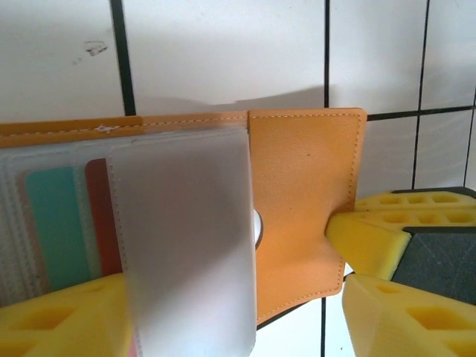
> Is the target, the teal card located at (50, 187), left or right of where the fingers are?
Should be left.
